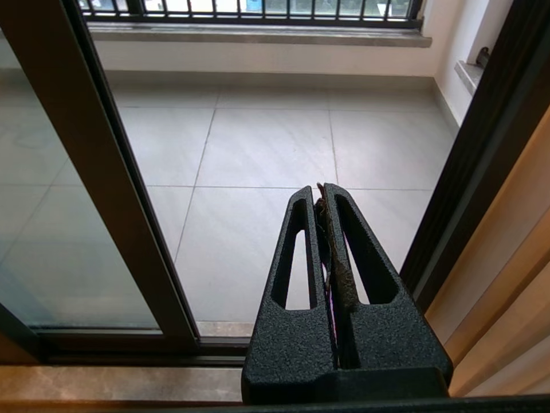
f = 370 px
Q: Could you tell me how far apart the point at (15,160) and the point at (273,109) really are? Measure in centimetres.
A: Roughly 142.8 cm
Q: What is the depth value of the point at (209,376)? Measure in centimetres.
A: Roughly 96.6 cm
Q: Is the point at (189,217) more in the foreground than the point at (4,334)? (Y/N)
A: N
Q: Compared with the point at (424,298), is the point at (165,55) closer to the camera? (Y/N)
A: N
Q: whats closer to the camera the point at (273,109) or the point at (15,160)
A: The point at (15,160)
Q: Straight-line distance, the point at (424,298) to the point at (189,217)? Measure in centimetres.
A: Roughly 95.6 cm
